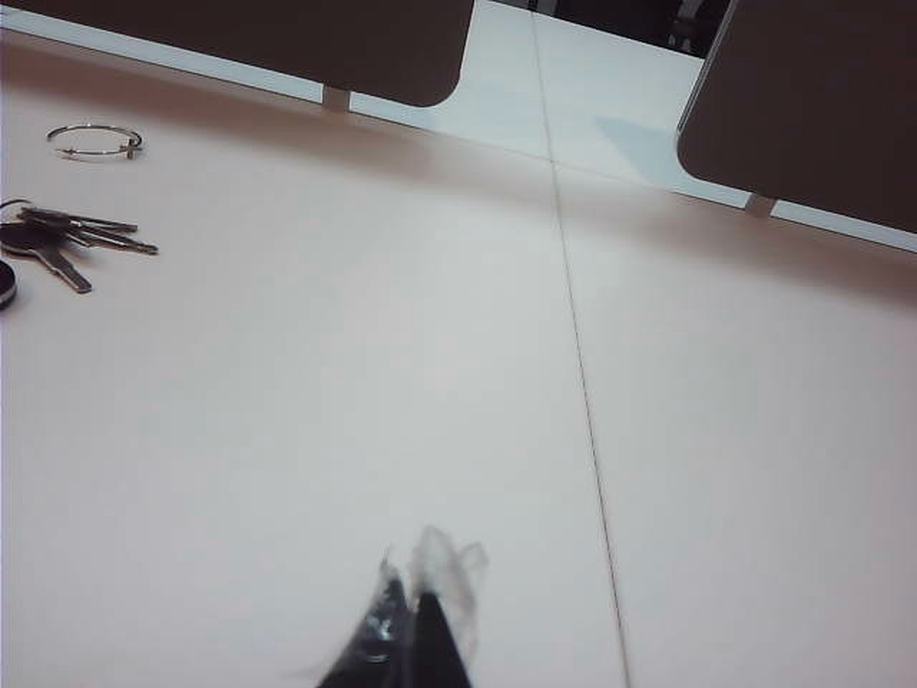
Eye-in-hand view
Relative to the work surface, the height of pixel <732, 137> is 6.3 cm.
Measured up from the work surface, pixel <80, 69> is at 0.0 cm.
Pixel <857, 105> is 11.3 cm above the work surface.
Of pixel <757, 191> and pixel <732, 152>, pixel <757, 191> is lower.
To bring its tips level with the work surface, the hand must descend 12.1 cm.
